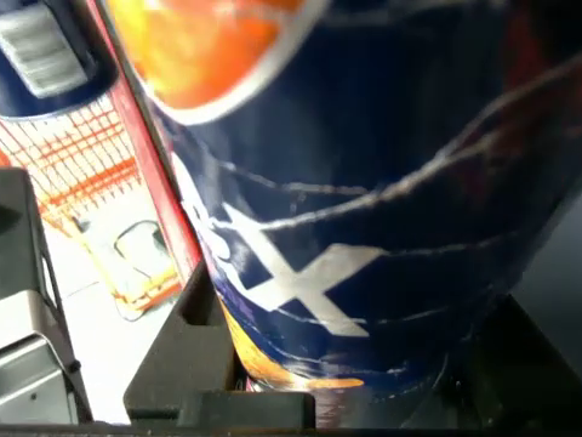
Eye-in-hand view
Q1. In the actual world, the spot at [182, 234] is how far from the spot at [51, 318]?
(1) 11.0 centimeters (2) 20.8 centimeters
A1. 2

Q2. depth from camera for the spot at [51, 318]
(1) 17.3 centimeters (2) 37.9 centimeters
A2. 2

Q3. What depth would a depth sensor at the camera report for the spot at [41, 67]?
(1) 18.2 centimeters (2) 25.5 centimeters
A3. 1

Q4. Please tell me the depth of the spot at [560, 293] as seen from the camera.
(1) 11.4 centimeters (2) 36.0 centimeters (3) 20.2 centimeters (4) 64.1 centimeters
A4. 3

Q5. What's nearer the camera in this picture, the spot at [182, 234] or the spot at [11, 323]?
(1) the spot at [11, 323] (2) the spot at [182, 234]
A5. 2

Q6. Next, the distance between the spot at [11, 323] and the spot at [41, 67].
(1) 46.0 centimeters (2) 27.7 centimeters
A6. 2

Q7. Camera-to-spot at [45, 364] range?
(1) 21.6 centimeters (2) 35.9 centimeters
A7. 2

